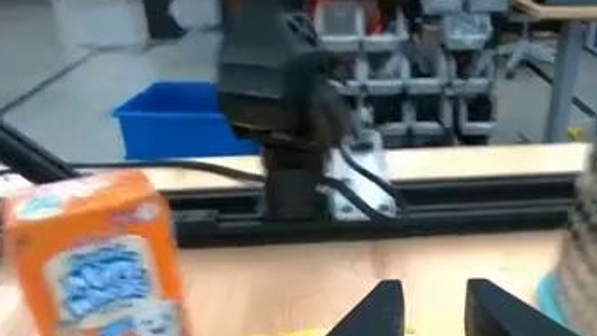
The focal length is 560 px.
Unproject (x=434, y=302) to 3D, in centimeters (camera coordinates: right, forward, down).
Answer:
(9.8, 38.4, 9.6)

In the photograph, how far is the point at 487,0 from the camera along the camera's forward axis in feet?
6.140

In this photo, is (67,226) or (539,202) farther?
(539,202)

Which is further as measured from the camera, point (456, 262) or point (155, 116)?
point (155, 116)

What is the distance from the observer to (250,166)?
23.56 inches

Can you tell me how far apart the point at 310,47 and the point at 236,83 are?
2.40 inches

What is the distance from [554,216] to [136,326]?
340 mm

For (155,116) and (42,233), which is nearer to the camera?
(42,233)

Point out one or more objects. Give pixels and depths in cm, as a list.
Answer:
- orange packet [102, 288]: 30.6 cm

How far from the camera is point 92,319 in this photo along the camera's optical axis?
1.009 ft

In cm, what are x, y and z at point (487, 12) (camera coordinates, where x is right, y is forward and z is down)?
(67.1, 191.7, -54.7)

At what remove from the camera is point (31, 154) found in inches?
17.81

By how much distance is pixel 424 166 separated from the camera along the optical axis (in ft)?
1.857

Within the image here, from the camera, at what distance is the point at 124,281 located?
0.309 m

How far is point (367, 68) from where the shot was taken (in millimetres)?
2054

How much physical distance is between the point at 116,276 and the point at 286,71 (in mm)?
180

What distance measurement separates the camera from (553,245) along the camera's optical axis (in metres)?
0.429

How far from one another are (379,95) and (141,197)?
1856mm
